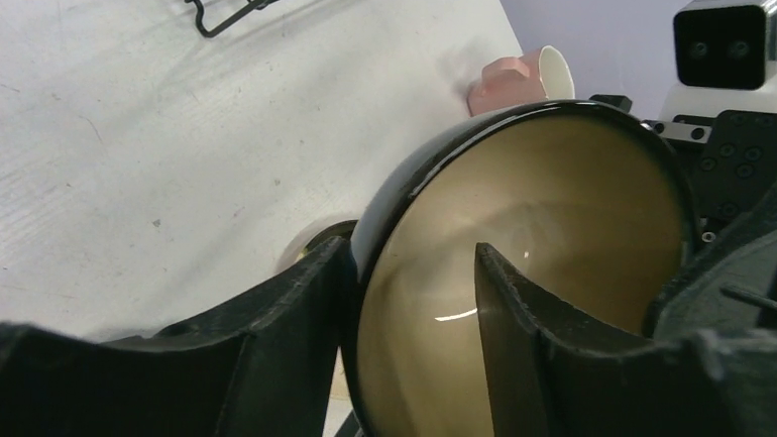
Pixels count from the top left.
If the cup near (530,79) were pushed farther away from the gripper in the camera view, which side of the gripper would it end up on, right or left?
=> right
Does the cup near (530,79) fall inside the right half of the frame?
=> yes
